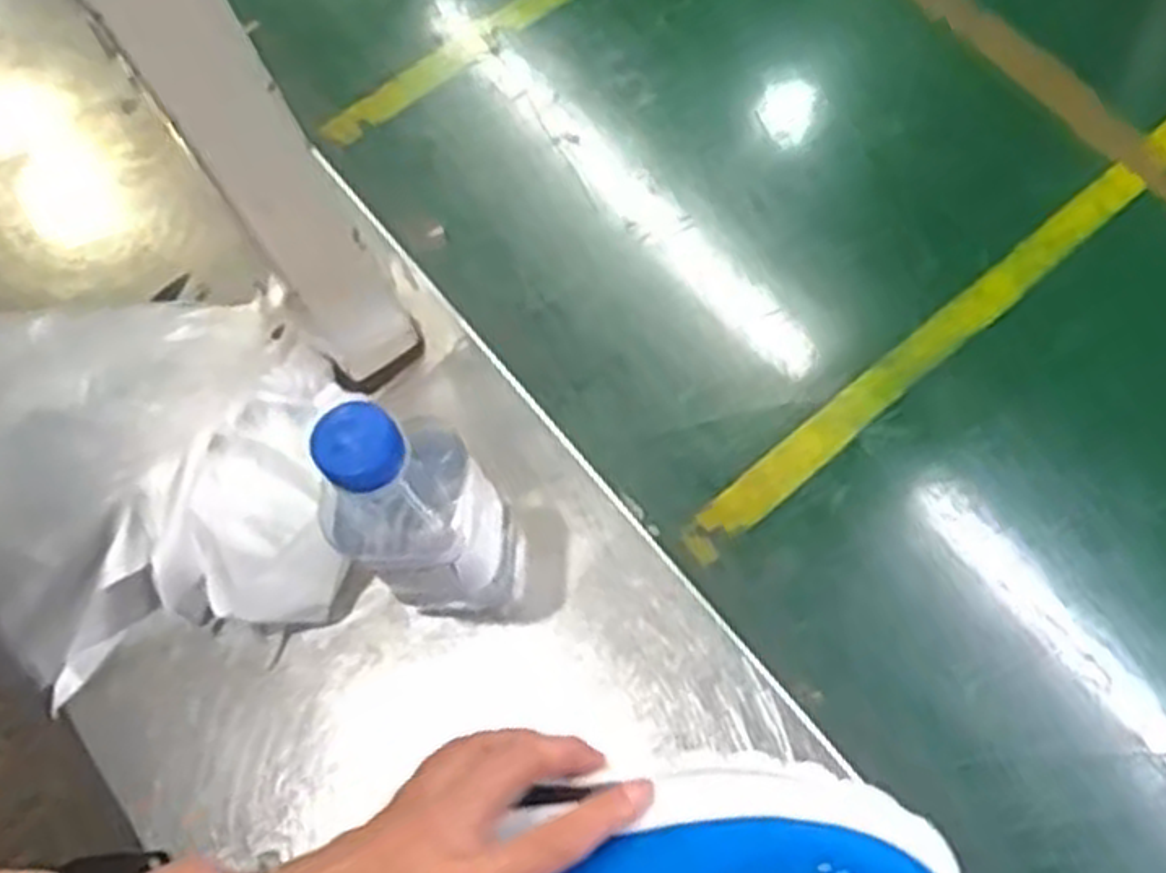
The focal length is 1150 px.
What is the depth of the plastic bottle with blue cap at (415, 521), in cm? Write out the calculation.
Opposite edges: (321, 415), (513, 606)
Physical size ≈ 11.8 cm
Size in the image = √((513 - 321)² + (606 - 415)²) = 271 px
Distance from the camera = focal length × physical size / size in the image = 1150 × 11.8 / 271 = 50.1 cm
